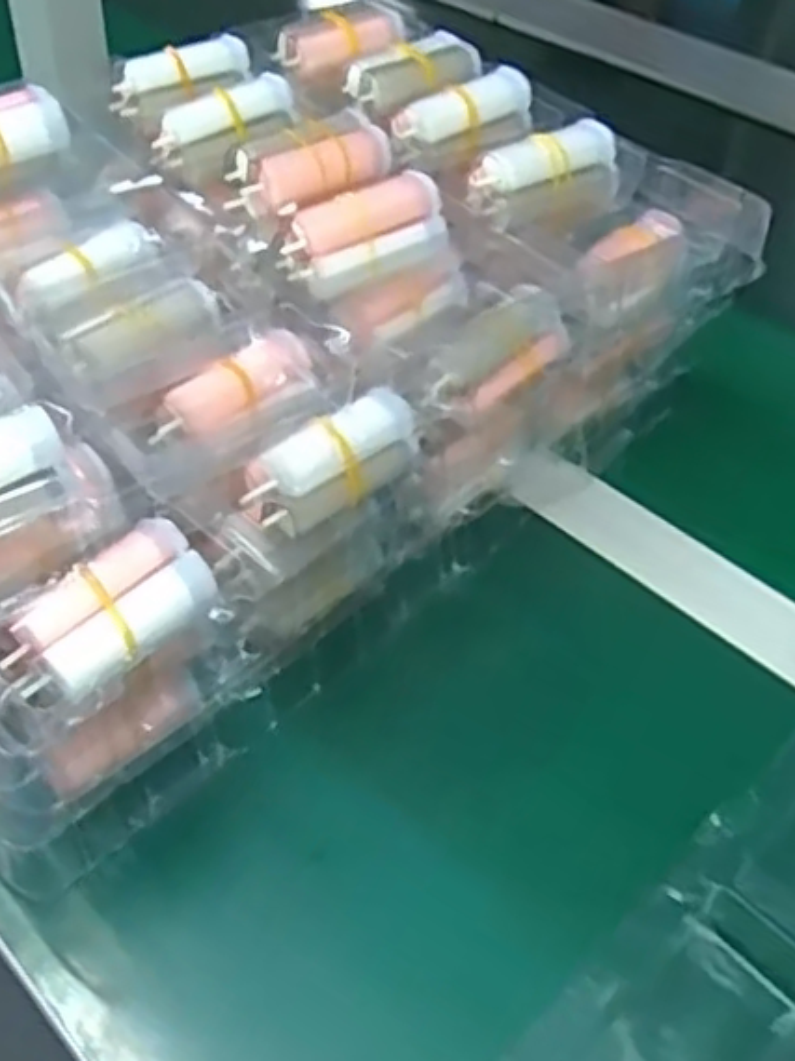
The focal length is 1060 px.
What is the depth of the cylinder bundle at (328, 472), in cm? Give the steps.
Edge pixels: (248, 517), (412, 409)
Physical size ≈ 7.0 cm
Size in the image = √((412 − 248)² + (517 − 409)²) = 196 px
Distance = focal length × physical size / size in the image = 1060 × 7.0 / 196 = 37.9 cm
